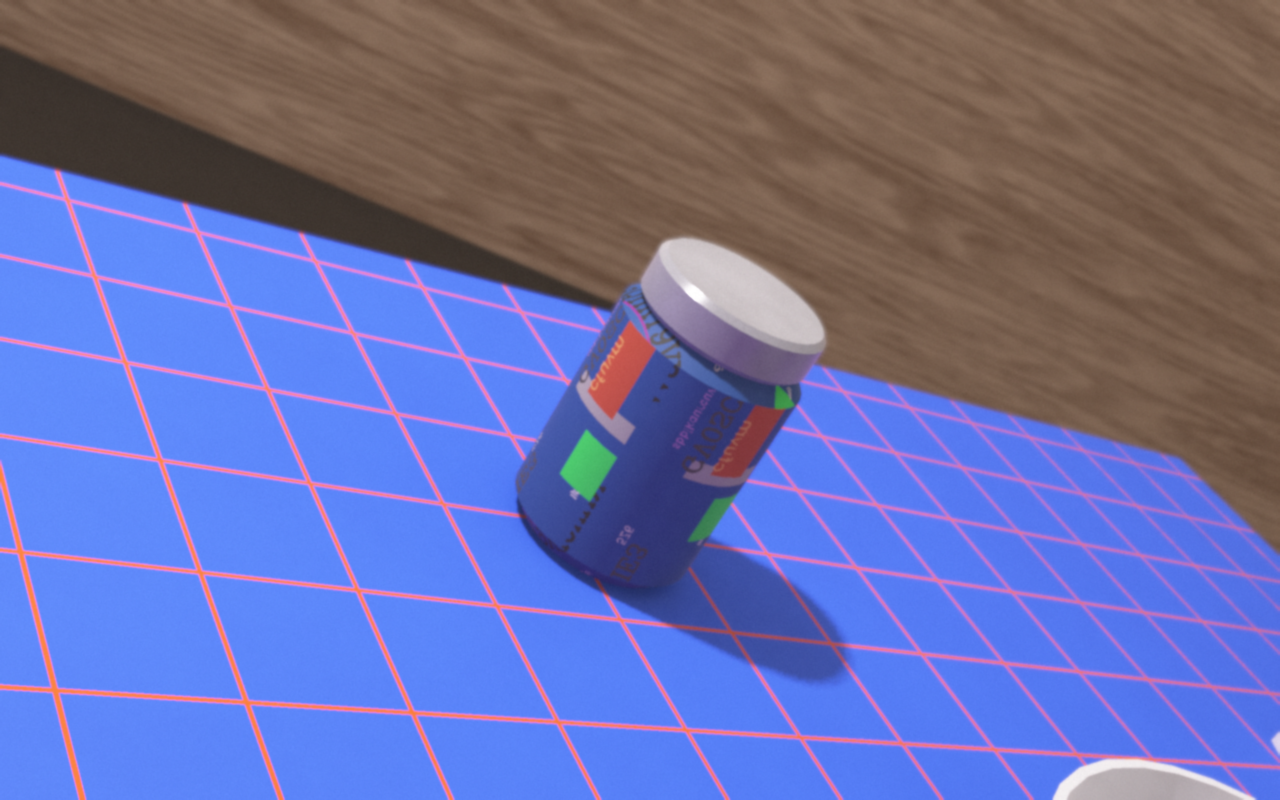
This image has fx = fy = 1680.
Where along the depth axis is the jar at [668, 415], counting from the camera?
It's roughly 48 centimetres from the lens.
Depth to pixel [233, 715], please.
Looks like 38 centimetres.
Report the depth value at pixel [741, 240].
Roughly 332 centimetres from the viewpoint.
What's the camera's distance to pixel [716, 274]?
Estimated at 49 centimetres.
Tell me which of pixel [778, 230] and pixel [818, 733] sits nearer to the lens.
Pixel [818, 733] is in front.
How far is the jar at [668, 415] to pixel [741, 240]?
approx 287 centimetres
Are the camera and pixel [187, 543] separated by more than 20 centimetres? Return a boolean.
true
